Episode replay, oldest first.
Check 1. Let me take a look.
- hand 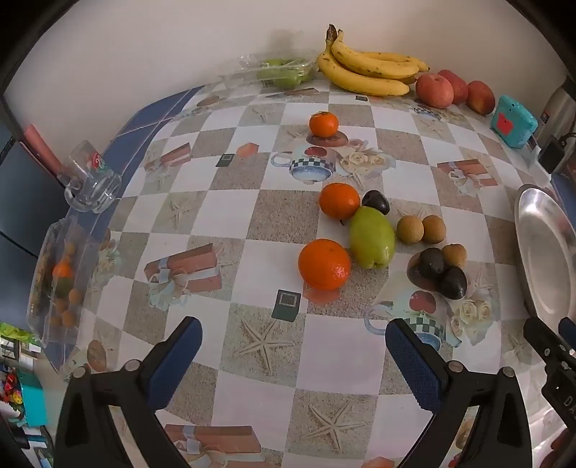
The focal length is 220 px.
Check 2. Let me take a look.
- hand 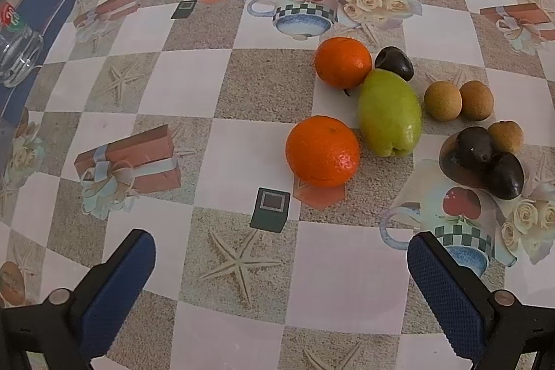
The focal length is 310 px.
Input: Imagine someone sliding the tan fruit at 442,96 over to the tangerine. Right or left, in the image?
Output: left
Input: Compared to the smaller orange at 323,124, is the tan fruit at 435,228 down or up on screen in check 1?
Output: down
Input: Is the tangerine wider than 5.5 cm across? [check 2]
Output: no
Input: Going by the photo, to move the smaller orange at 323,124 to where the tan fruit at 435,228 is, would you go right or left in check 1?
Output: right
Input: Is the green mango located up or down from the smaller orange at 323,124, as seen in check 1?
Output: down
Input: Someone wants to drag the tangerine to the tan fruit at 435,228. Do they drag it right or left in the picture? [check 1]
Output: right
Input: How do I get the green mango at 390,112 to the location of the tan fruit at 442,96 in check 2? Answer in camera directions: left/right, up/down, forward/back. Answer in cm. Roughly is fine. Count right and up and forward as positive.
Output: (4, 1, 1)
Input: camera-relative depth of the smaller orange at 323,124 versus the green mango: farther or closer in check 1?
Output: farther
